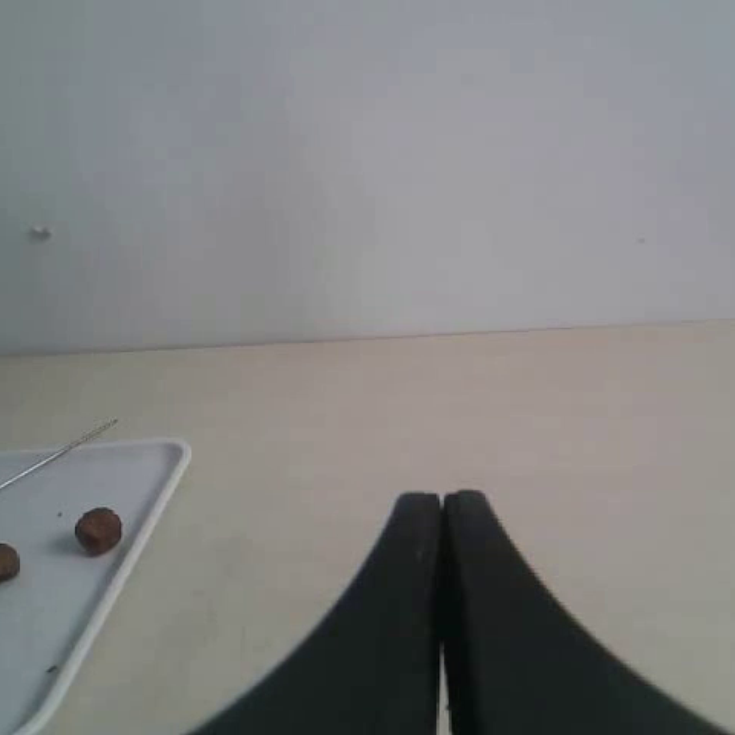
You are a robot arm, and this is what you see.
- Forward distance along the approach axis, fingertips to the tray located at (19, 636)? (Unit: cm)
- Close to 21.7 cm.
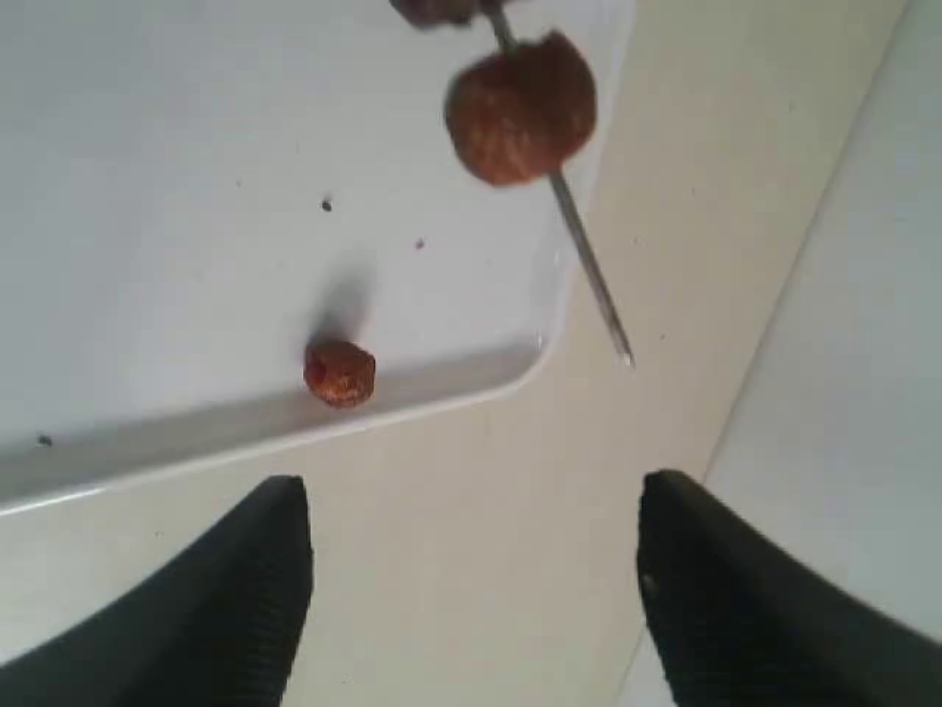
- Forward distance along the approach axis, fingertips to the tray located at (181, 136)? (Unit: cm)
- Close to 11.5 cm.
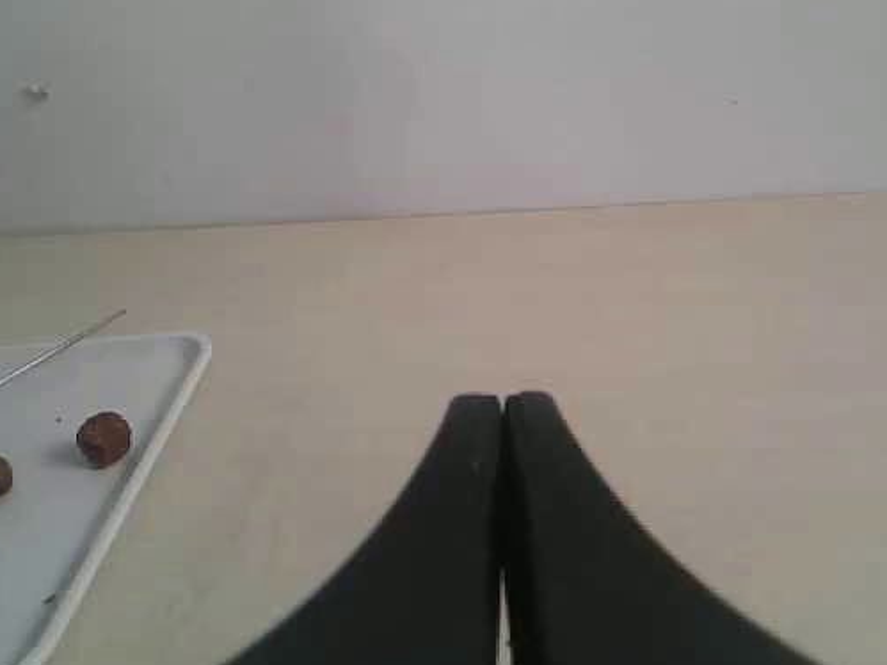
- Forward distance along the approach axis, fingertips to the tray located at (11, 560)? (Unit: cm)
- Close to 21.8 cm.
